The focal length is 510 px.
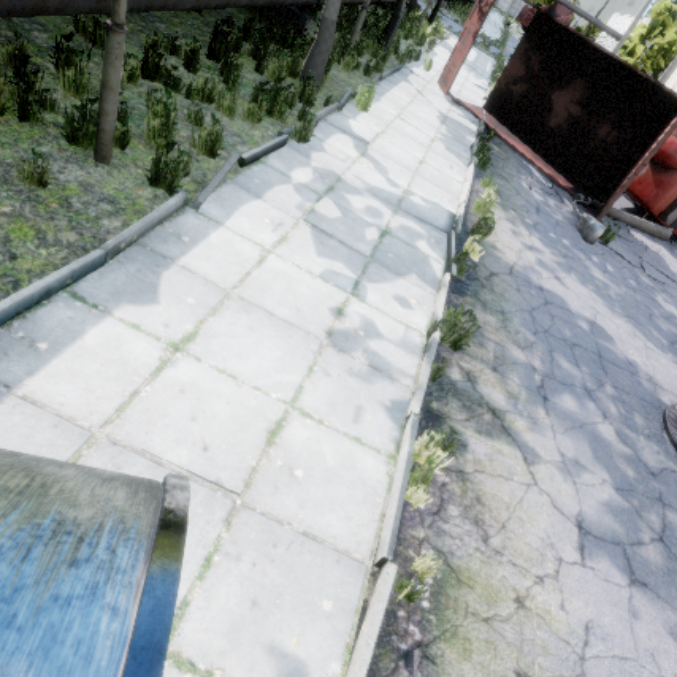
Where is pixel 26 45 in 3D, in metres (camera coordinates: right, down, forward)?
(-3.59, -3.36, 6.40)

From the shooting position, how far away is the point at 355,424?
4.31 meters

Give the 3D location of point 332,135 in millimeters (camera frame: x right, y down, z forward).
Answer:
(-79, -3593, 9421)

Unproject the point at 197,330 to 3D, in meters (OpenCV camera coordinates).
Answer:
(-1.18, -0.05, 4.40)

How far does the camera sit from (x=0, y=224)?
442 cm

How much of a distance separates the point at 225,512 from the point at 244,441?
0.58 meters

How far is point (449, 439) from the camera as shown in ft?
15.2

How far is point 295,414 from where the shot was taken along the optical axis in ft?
13.5

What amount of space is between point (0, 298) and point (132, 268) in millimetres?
1066

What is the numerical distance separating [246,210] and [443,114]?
1043cm

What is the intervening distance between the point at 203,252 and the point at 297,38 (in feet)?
30.9

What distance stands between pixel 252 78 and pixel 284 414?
7960 millimetres

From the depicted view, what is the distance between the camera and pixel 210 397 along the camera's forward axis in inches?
153

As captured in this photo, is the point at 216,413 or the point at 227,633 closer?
the point at 227,633

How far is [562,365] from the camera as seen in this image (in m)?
6.63

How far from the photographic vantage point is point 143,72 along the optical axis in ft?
25.2

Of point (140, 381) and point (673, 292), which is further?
point (673, 292)

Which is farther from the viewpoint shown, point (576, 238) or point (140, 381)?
point (576, 238)

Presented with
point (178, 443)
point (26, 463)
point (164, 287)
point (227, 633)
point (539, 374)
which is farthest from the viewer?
point (539, 374)

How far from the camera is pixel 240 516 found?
10.8ft

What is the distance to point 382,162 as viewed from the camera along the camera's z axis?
31.2ft

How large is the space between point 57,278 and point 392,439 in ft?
9.59

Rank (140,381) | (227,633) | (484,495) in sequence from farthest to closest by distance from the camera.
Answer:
1. (484,495)
2. (140,381)
3. (227,633)
